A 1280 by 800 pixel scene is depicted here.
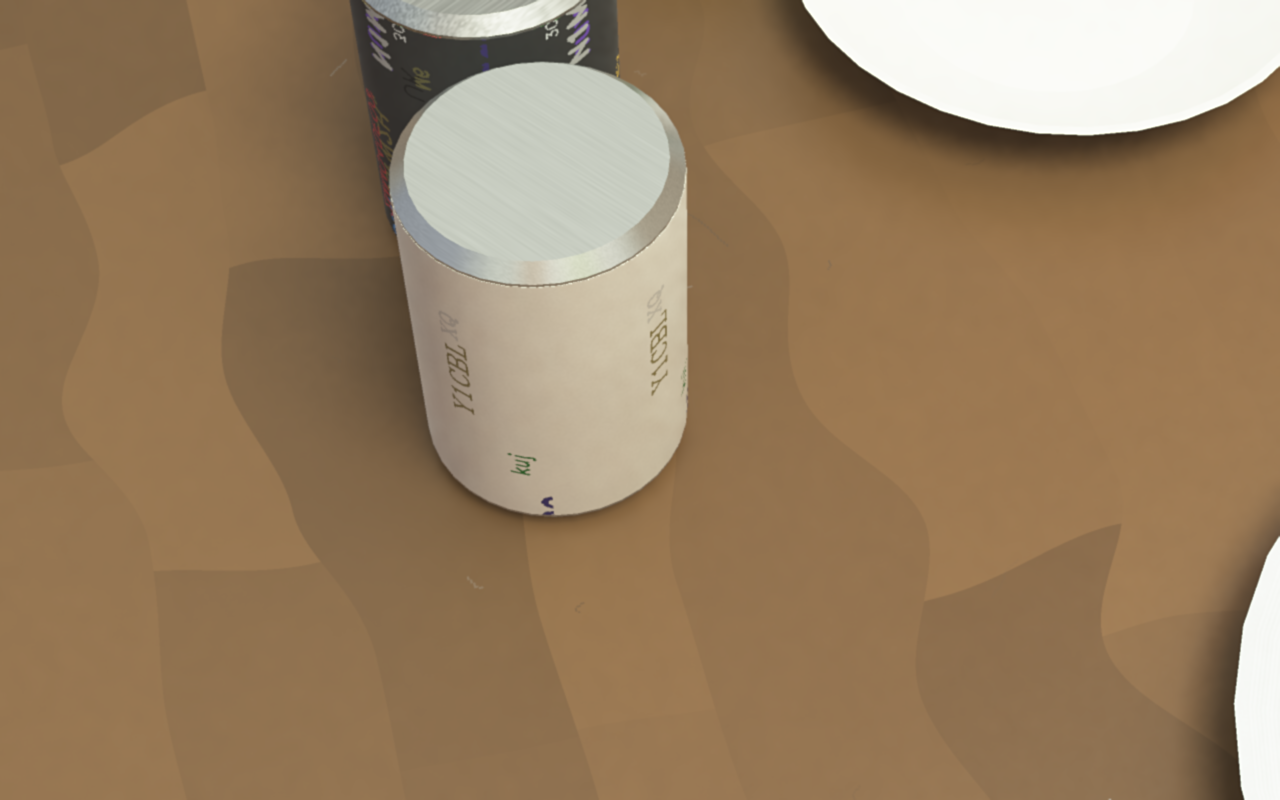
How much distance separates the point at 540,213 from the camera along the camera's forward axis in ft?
1.774

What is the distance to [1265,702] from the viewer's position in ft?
1.829

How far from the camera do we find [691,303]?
664 mm

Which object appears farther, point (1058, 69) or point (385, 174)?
point (1058, 69)

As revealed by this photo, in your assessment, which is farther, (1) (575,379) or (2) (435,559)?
(2) (435,559)

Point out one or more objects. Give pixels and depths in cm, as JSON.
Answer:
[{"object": "can", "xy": [546, 283], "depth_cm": 53.3}]

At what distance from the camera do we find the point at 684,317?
1.940 ft

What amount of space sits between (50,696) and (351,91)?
228mm

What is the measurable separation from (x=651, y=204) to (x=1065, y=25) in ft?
0.781

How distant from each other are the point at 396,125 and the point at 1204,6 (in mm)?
276

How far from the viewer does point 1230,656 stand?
0.590m

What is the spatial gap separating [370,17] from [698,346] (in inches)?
5.43

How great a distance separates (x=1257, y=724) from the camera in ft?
1.814

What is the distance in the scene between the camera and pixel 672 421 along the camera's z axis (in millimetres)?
613

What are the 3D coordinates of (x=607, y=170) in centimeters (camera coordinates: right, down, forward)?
(-0.8, -5.7, 54.8)

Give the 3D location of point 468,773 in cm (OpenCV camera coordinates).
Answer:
(-4.4, 9.6, 57.4)

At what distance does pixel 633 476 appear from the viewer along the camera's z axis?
612mm

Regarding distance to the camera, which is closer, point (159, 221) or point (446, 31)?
point (446, 31)
